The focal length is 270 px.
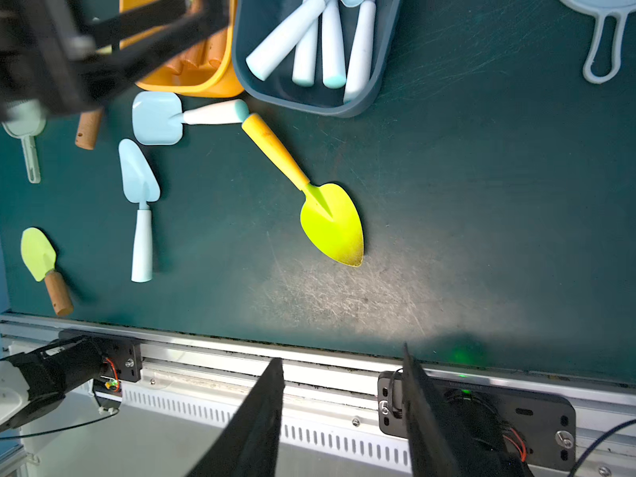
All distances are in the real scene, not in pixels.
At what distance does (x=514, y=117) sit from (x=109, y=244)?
613 mm

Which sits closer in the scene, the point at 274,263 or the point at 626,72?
the point at 626,72

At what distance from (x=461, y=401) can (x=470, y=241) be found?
16.3 centimetres

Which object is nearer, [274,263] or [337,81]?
[337,81]

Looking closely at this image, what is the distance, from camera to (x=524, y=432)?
0.894ft

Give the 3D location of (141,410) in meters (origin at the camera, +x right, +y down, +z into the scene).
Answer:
(-0.307, 0.280, 0.507)

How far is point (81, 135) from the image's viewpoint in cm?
42.7

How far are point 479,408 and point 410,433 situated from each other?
0.852 ft

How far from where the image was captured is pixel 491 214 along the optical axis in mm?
269

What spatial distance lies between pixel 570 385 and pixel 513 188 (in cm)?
19.7

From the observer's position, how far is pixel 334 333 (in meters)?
0.35

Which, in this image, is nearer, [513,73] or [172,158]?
[513,73]

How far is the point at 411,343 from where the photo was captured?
0.32 metres

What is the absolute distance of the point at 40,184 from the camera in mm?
534

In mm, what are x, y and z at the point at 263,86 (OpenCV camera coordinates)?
(-62, -165, 309)

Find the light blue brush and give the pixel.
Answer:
[609,4]

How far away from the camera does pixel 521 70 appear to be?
0.793 feet

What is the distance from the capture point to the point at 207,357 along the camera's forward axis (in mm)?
434
